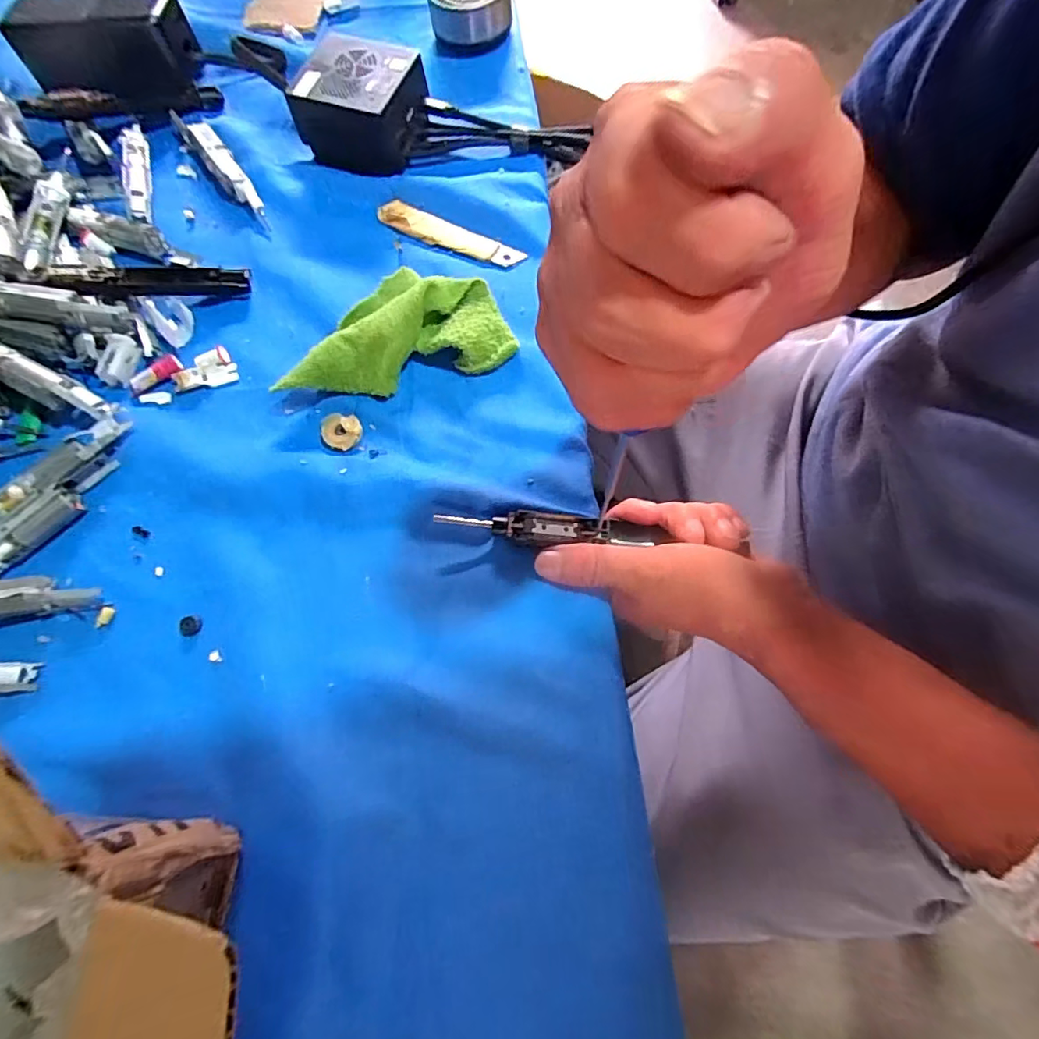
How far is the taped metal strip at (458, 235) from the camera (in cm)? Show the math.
Endpoints: (378, 208), (515, 265)
Actual size ~ 10.6 cm
Size in pixels = sqrt((515 - 378)**2 + (265 - 208)**2) = 148 px
Focal length ~ 540 px
Depth = focal length * actual size / size in pixels = 540 * 10.6 / 148 = 38.7 cm
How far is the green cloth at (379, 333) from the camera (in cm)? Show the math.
Endpoints: (271, 387), (510, 328)
Actual size ~ 15.6 cm
Size in pixels = sqrt((510 - 271)**2 + (387 - 328)**2) = 246 px
Depth = focal length * actual size / size in pixels = 540 * 15.6 / 246 = 34.2 cm
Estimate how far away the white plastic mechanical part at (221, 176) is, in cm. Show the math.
Endpoints: (172, 114), (266, 229)
Actual size ~ 11.2 cm
Size in pixels = sqrt((266 - 172)**2 + (229 - 114)**2) = 149 px
Depth = focal length * actual size / size in pixels = 540 * 11.2 / 149 = 40.6 cm
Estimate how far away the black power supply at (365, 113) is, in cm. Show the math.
Endpoints: (356, 37), (356, 174)
Actual size ~ 10.1 cm
Size in pixels = 174 - 37 = 137 px
Depth = focal length * actual size / size in pixels = 540 * 10.1 / 137 = 39.8 cm
